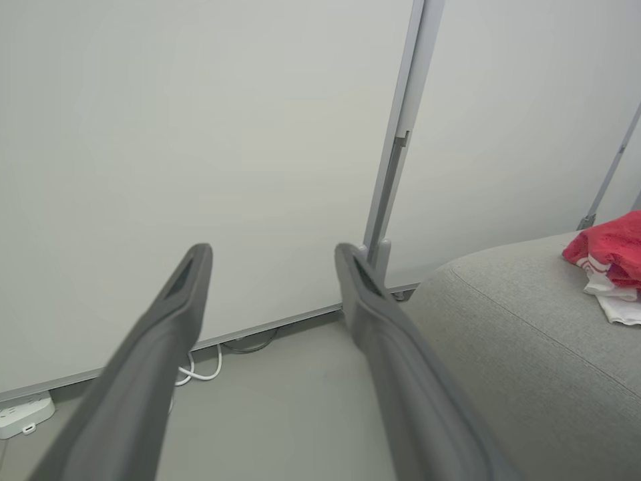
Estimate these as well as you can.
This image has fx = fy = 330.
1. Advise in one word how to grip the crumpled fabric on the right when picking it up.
Pinch
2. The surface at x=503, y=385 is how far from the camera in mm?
Around 439 mm
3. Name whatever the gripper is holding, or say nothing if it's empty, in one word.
Nothing
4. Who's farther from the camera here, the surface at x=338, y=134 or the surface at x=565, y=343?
The surface at x=338, y=134
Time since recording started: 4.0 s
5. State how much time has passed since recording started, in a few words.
4.0 s
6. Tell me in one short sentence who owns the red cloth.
The photo can't show who owns the red cloth.
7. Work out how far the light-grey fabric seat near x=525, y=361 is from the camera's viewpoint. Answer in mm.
Around 423 mm
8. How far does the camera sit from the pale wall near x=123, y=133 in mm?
Around 426 mm
